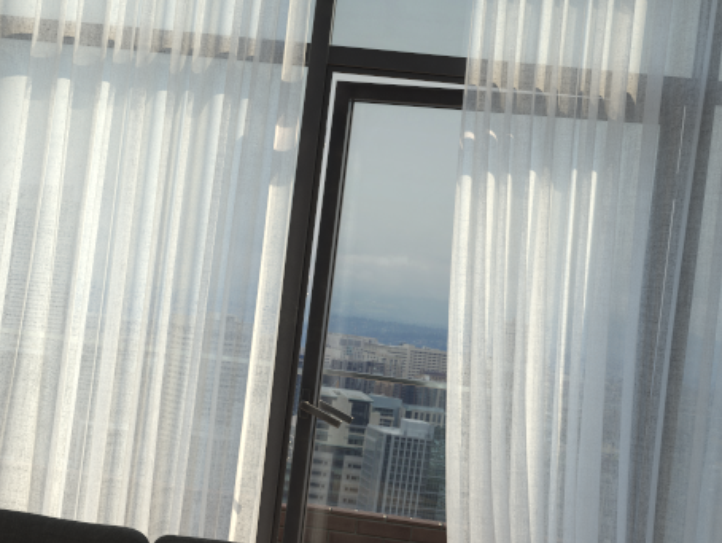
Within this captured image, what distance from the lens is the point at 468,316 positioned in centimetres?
417

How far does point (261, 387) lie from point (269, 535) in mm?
542

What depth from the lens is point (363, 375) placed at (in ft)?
15.4

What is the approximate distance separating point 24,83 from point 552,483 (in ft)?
6.66

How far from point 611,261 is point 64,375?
166 centimetres

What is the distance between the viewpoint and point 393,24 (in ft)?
15.0

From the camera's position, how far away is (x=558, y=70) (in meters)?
4.35

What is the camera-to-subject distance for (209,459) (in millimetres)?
4247

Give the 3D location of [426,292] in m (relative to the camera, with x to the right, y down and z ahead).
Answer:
(0.21, 0.07, 4.67)

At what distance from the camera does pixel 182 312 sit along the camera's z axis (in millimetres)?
4338

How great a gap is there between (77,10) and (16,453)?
1421 millimetres

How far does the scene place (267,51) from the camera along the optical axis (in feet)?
13.9

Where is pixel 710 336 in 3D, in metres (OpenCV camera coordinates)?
(0.99, 0.19, 4.20)

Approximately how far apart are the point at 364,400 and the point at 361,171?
2.49ft

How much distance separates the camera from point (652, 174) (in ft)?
13.8

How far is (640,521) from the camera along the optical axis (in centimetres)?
420

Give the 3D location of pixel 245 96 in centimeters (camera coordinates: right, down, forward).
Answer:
(-36, -55, 439)

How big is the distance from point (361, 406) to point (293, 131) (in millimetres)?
995
